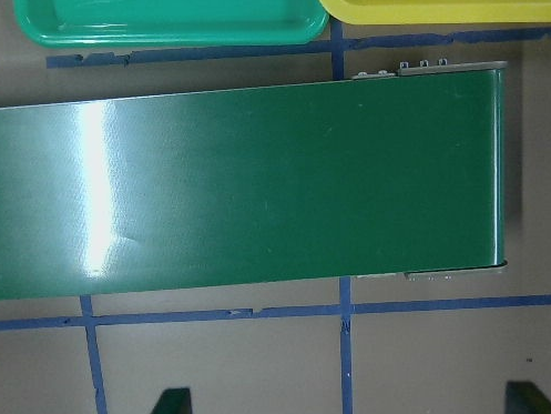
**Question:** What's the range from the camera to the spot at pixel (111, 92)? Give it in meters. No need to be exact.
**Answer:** 0.45 m.

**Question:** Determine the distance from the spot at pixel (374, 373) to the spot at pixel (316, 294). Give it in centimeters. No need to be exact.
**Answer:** 10 cm.

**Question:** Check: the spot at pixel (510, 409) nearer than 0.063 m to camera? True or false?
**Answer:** False.

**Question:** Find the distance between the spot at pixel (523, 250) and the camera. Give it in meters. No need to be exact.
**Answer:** 0.46 m.

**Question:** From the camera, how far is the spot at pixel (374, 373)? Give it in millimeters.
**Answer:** 495 mm.

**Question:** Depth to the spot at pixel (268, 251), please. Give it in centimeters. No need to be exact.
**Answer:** 40 cm.

